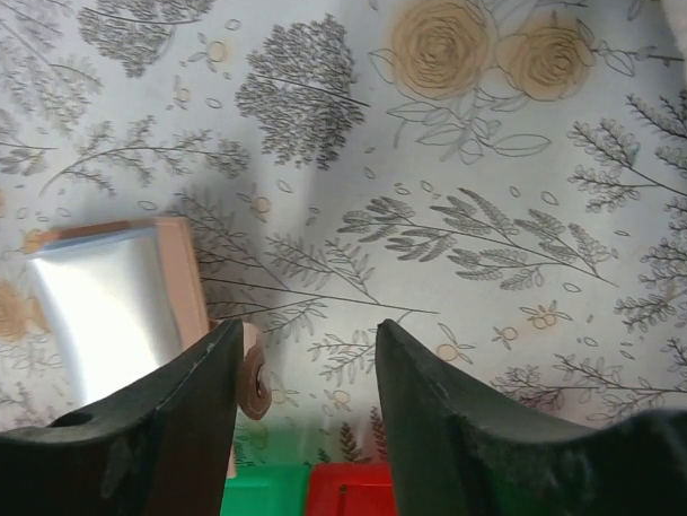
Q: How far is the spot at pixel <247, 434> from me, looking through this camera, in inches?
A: I'd estimate 10.1 inches.
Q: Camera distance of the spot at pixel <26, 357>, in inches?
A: 11.3 inches or so.
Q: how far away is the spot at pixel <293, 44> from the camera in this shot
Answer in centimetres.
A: Looks like 21.1 centimetres.
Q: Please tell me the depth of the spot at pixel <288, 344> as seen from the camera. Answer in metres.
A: About 0.239 metres from the camera.
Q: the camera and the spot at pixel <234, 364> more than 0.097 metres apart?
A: yep
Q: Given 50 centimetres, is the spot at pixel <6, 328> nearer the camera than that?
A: yep
